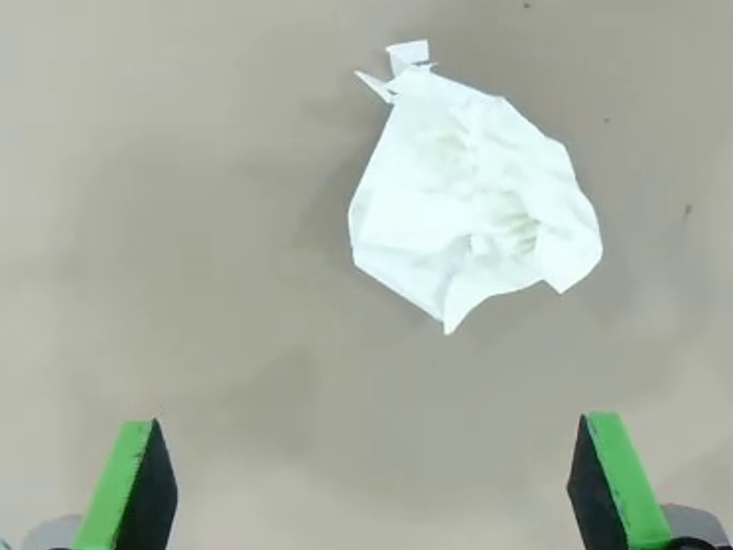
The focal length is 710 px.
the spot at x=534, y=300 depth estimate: 24.9 centimetres
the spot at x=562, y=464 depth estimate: 27.7 centimetres
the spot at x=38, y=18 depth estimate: 23.1 centimetres
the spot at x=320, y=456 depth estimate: 29.2 centimetres
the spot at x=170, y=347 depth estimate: 28.0 centimetres
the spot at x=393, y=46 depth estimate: 21.9 centimetres
